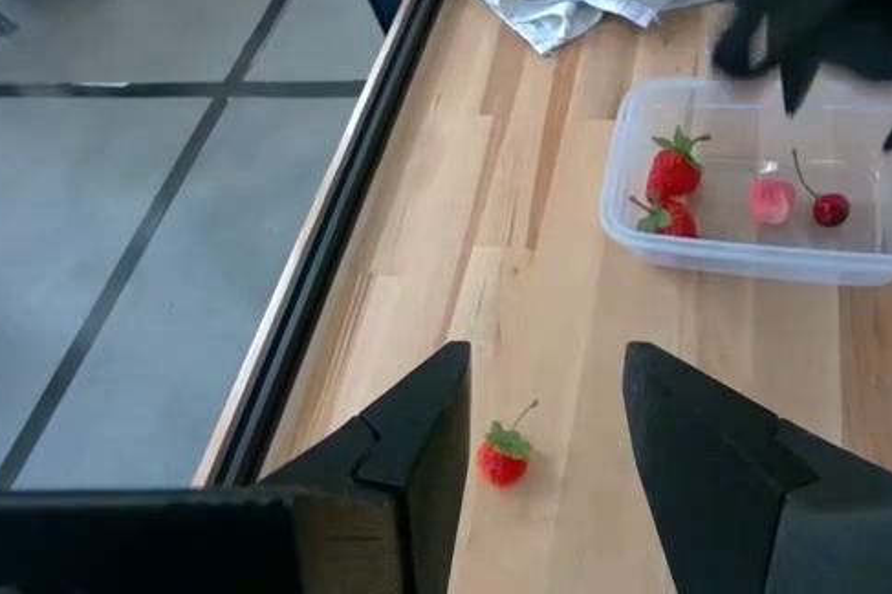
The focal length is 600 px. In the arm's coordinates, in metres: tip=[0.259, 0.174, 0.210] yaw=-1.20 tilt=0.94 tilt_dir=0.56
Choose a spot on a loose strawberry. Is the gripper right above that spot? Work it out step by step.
Loose strawberry: pixel (500, 457)
Where the gripper would land: (644, 541)
Gap right in the picture ~ -0.069 m
Gap up in the picture ~ 0.042 m
Picture right, in the arm's axes = (cos(yaw), sin(yaw)) = (cos(-1.20), sin(-1.20)) = (0.362, -0.932)
Picture up, in the arm's axes = (-sin(yaw), cos(yaw)) = (0.932, 0.362)
Move = gap right * picture right + gap up * picture up = -0.069 * (0.362, -0.932) + 0.042 * (0.932, 0.362) = (0.014, 0.080) m
New position = tip + move = (0.259, 0.174) + (0.014, 0.080) = (0.273, 0.254) m
Distance to move = sqrt(0.014**2 + 0.080**2) = 0.081 m
Lined up (within 0.02 m)? 0.081 >= 0.02, so no
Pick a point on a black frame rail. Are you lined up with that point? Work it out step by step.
Black frame rail: pixel (308, 264)
Where the gripper would land: (644, 541)
Gap right in the picture ~ -0.208 m
Gap up in the picture ~ 0.184 m
Picture right, in the arm's axes = (cos(yaw), sin(yaw)) = (cos(-1.20), sin(-1.20)) = (0.362, -0.932)
Picture up, in the arm's axes = (-sin(yaw), cos(yaw)) = (0.932, 0.362)
Move = gap right * picture right + gap up * picture up = -0.208 * (0.362, -0.932) + 0.184 * (0.932, 0.362) = (0.096, 0.260) m
New position = tip + move = (0.259, 0.174) + (0.096, 0.260) = (0.355, 0.434) m
Distance to move = sqrt(0.096**2 + 0.260**2) = 0.277 m
Lined up (within 0.02 m)? 0.277 >= 0.02, so no
